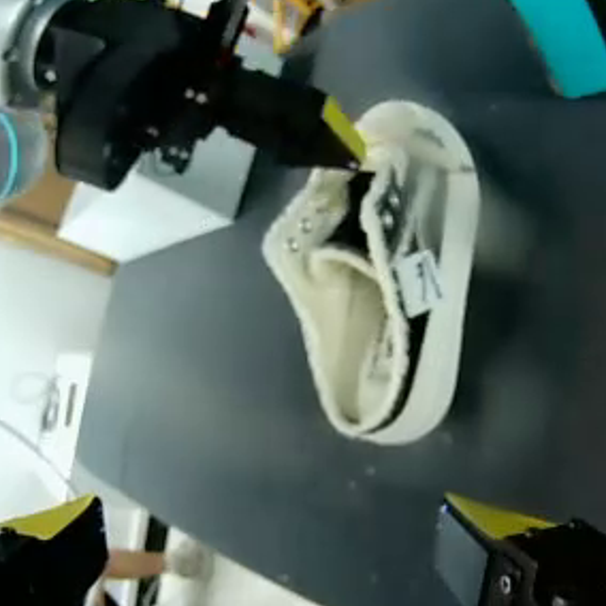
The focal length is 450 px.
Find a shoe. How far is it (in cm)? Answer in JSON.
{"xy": [397, 244], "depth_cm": 24.6}
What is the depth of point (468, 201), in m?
0.263
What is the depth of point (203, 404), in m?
0.482
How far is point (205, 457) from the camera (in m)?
0.452
